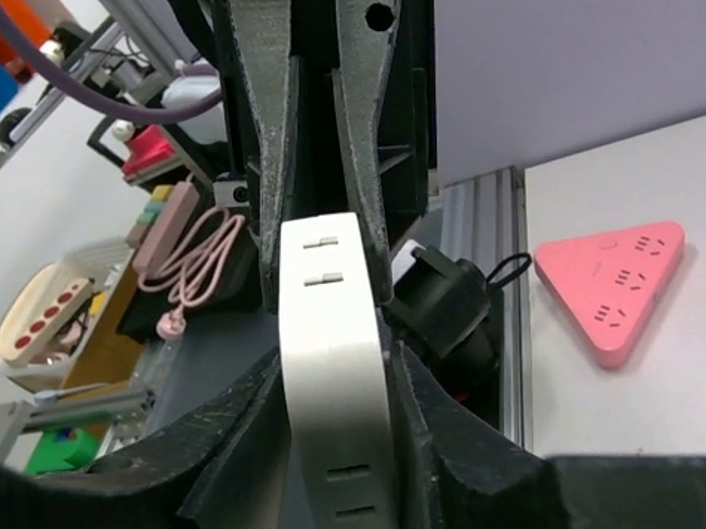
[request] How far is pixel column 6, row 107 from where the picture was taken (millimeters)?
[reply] around 2436 millimeters
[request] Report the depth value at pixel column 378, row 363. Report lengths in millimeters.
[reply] around 101 millimeters
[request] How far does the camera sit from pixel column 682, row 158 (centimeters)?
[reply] around 62.2 centimeters
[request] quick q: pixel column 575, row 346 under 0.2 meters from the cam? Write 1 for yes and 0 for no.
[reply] 0
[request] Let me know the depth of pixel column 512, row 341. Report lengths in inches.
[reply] around 22.8 inches
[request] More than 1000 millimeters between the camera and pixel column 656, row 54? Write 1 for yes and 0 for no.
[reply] 0
